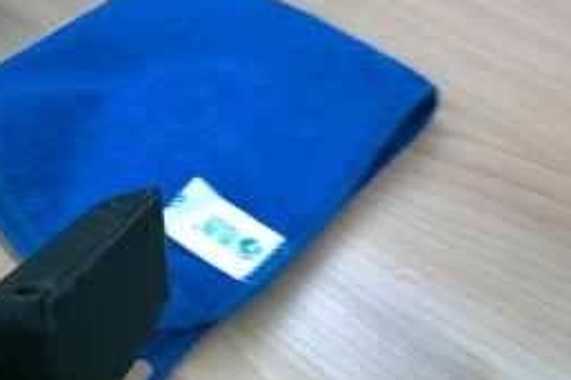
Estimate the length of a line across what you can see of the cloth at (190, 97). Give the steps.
Actual size ≈ 14.6 cm
Opposite edges: (24, 257), (287, 5)
Size in pixels = √((287 − 24)² + (257 − 5)²) = 364 px
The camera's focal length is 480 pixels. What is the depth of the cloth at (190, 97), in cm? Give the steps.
Distance from the camera = focal length × actual size / size in pixels = 480 × 14.6 / 364 = 19.3 cm
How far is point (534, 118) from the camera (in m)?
0.198
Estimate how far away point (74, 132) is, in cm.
19.2
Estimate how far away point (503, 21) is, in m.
0.237
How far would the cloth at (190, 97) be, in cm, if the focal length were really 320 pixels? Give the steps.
Distance from the camera = focal length × actual size / size in pixels = 320 × 14.6 / 364 = 12.8 cm
